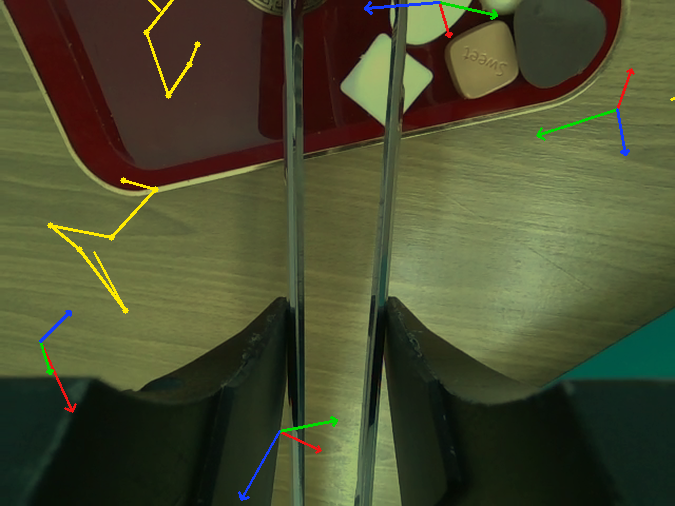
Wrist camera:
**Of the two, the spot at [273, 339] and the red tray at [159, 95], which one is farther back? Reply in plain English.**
Comparing the red tray at [159, 95] and the spot at [273, 339], the more distant object is the red tray at [159, 95].

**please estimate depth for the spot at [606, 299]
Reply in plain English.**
In this image, the depth of the spot at [606, 299] is roughly 21.5 centimetres.

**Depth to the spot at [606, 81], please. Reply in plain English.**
The depth of the spot at [606, 81] is 17.5 centimetres.

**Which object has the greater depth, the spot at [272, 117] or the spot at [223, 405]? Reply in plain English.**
Seen from the camera, of the spot at [272, 117] and the spot at [223, 405] the further one is the spot at [272, 117].

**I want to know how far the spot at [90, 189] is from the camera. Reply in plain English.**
In this image, the depth of the spot at [90, 189] is roughly 22.3 centimetres.

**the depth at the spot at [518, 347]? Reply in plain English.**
Measured from the camera, the spot at [518, 347] is 23.3 centimetres away.

